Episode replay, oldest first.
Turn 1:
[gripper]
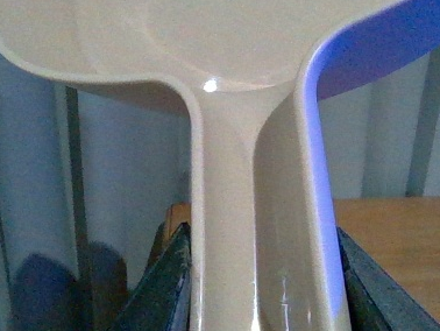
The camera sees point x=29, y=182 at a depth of 26.7 in.
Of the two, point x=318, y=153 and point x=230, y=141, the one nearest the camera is point x=318, y=153.
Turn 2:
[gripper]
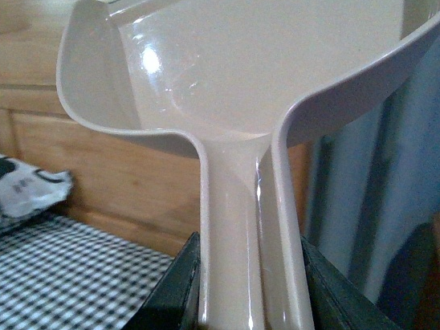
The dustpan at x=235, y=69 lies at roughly 7.9 in from the camera.
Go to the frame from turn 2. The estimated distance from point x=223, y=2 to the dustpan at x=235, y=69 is 2.1 in.
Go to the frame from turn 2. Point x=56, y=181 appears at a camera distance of 30.1 in.
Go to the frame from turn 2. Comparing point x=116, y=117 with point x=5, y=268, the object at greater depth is point x=5, y=268.
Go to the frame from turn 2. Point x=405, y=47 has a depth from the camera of 3.9 in.
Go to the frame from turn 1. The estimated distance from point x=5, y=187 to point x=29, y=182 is 1.5 in.
